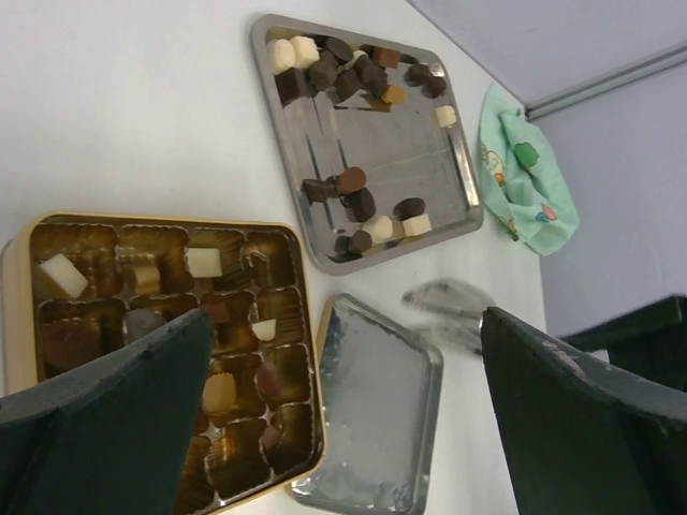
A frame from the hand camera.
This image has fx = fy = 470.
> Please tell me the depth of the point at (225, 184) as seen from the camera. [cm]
38 cm.
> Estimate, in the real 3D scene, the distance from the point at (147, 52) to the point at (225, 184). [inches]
4 in.
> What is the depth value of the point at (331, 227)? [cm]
46 cm.
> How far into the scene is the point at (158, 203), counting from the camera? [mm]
338 mm.
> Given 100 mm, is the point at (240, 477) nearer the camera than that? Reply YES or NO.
NO.
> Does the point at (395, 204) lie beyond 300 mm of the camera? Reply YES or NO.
YES.
